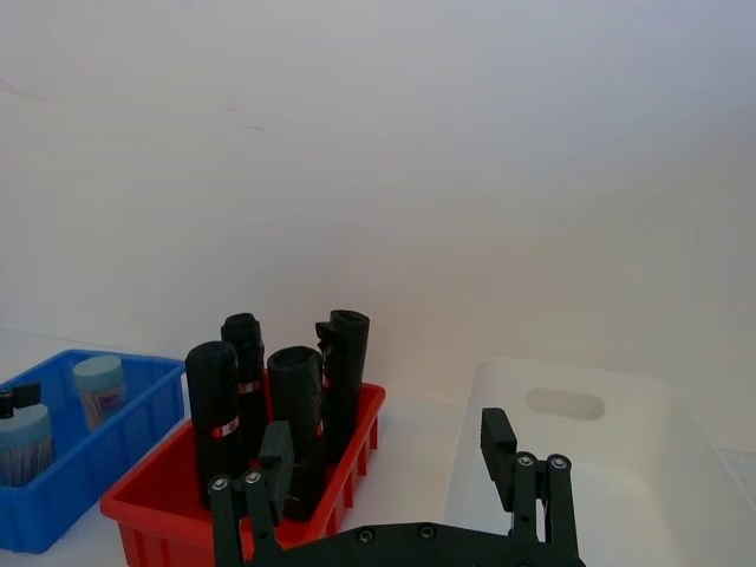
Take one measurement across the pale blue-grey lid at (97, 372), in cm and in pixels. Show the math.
True size ≈ 3.9 cm
Edges: (94, 356), (101, 389)
Apparent size = √((101 − 94)² + (389 − 356)²) = 34 px
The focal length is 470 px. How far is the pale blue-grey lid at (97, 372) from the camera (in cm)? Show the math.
Distance = focal length × true size / apparent size = 470 × 3.9 / 34 = 53.9 cm
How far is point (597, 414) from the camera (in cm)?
47.5
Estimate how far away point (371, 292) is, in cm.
59.3
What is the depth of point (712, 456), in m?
0.355
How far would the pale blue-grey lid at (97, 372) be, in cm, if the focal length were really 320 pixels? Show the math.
Distance = focal length × true size / apparent size = 320 × 3.9 / 34 = 36.7 cm
